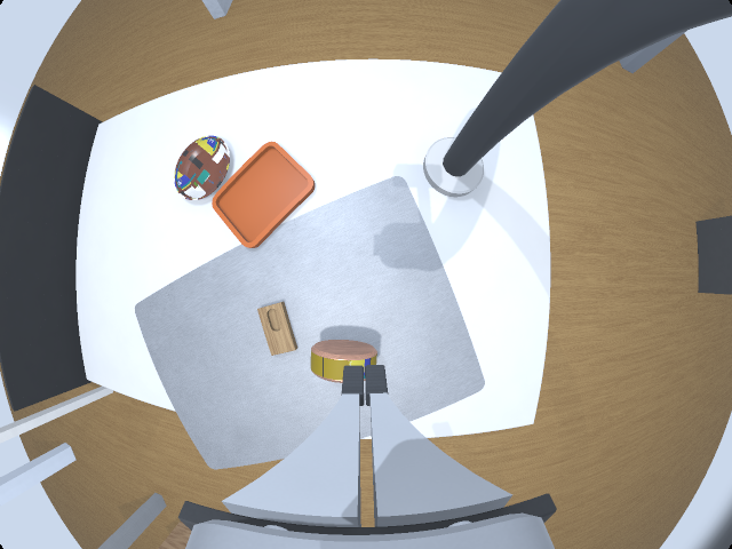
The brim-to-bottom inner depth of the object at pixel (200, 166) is 15 millimetres.
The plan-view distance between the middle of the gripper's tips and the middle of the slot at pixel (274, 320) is 139 millimetres.
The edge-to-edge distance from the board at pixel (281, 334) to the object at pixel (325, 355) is 35 millimetres.
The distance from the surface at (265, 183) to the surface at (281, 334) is 226 millimetres.
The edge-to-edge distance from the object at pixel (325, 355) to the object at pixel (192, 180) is 281 millimetres.
